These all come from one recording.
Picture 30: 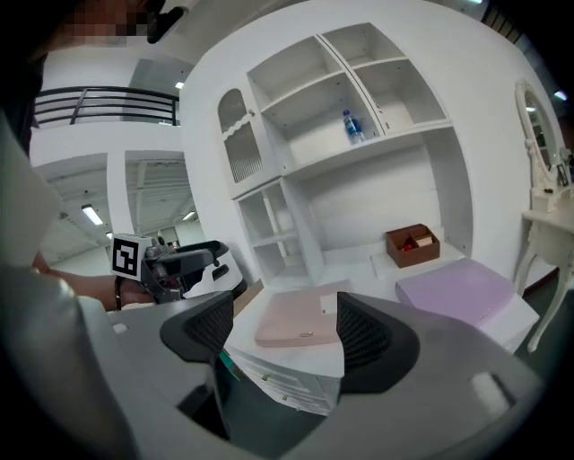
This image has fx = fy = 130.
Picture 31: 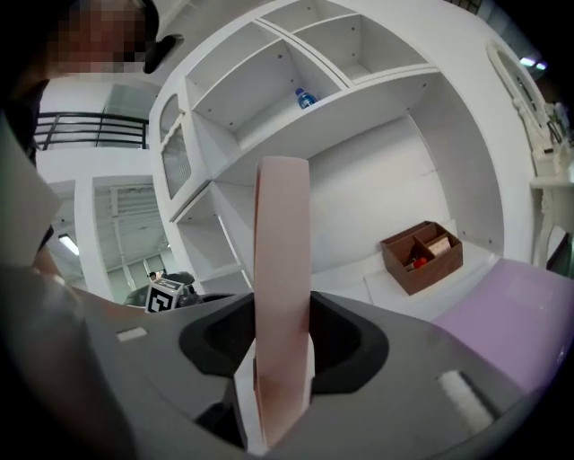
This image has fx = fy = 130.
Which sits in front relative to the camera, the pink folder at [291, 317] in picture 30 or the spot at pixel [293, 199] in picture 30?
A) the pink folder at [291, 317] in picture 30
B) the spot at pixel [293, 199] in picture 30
A
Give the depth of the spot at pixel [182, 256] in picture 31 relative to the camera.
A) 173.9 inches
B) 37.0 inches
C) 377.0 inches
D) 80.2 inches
B
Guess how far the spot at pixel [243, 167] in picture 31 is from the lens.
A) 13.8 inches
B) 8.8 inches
A
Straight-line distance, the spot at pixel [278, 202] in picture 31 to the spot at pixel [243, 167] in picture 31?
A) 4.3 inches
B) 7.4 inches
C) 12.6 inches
C
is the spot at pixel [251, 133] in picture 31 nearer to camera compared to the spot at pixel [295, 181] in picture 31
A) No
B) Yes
A
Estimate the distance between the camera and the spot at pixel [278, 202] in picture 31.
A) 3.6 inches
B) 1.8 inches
A
